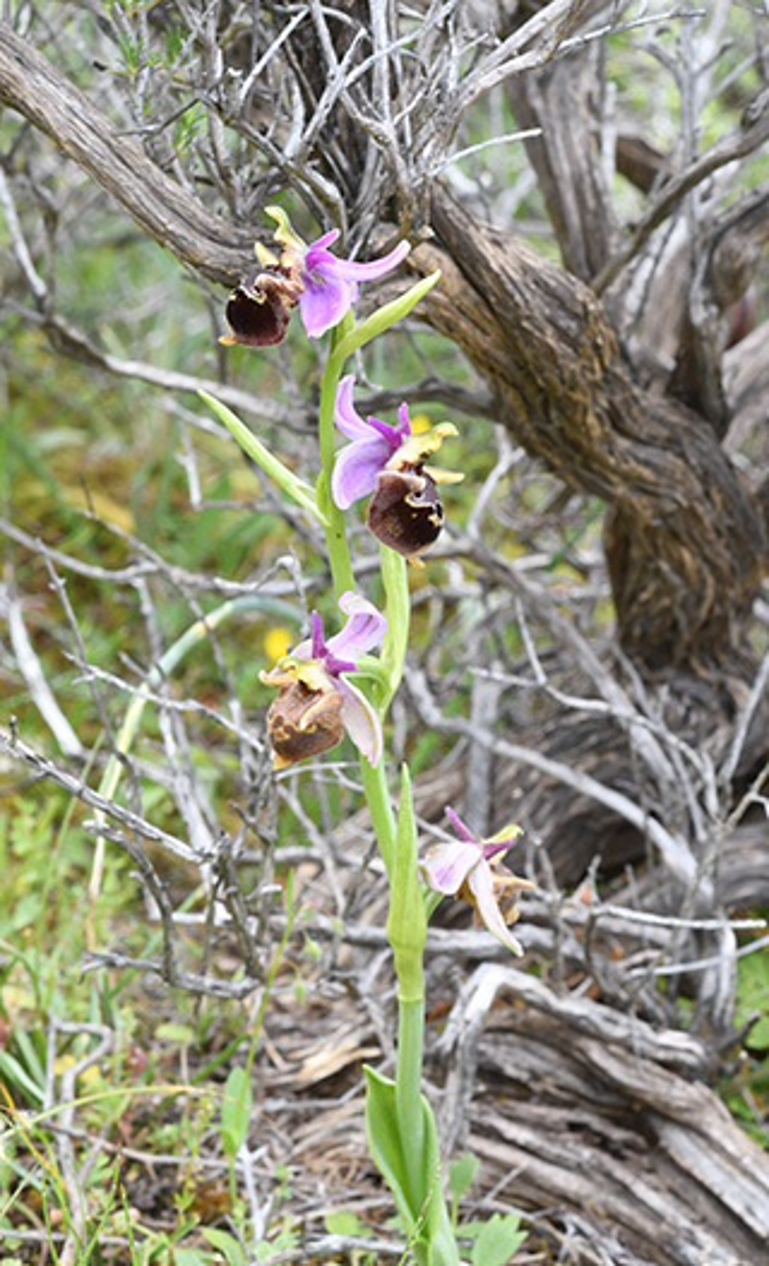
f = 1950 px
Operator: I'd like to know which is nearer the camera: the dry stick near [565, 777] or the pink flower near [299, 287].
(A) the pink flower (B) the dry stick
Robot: A
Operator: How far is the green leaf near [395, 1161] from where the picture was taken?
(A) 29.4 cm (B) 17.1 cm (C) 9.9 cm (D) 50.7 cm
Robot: D
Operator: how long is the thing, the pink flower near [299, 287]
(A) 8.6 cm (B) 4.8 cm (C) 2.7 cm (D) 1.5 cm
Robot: B
